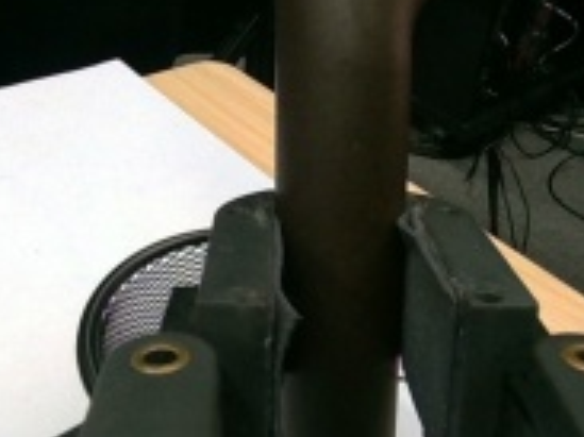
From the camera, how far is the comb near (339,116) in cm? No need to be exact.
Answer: It's 8 cm away.
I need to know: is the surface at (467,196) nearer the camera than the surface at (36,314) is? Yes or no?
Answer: No.
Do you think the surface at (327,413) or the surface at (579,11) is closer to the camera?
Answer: The surface at (327,413) is in front.
